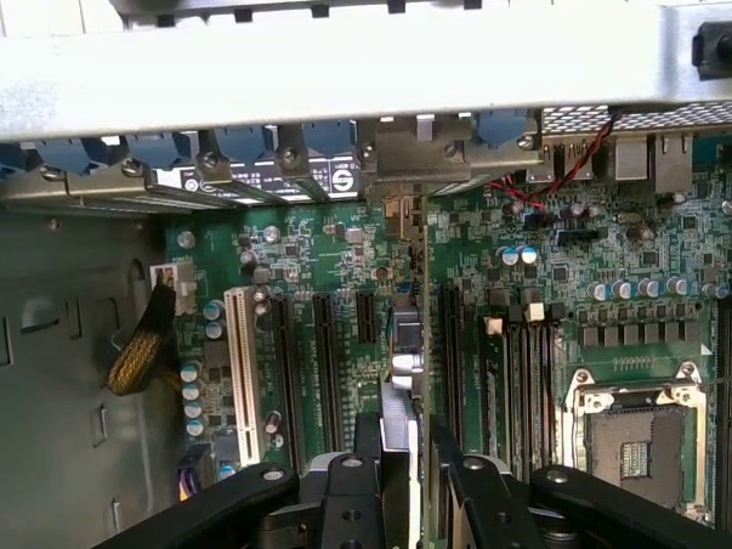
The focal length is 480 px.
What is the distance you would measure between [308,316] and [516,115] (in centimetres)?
15.3

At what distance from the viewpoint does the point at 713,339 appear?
0.243m

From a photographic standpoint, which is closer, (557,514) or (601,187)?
(557,514)

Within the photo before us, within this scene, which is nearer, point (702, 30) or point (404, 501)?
point (702, 30)

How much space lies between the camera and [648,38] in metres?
0.082

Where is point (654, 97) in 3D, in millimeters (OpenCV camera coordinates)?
(50, -31, 83)

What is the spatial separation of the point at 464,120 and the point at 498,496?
88 mm

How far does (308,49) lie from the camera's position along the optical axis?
3.14 inches

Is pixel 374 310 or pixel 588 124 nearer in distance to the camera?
pixel 588 124

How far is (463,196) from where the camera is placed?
233 millimetres

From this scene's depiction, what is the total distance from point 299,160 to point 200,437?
0.175 m

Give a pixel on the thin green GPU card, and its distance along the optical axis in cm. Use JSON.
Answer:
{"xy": [410, 350], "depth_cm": 14.6}

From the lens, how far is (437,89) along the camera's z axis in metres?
0.081

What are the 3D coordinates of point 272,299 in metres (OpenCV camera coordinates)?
(-0.045, 0.012, 0.228)

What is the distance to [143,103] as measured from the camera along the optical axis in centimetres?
8.0

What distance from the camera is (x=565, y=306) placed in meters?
0.239

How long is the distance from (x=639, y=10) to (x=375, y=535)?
0.099 metres

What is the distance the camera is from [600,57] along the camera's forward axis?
8.2cm
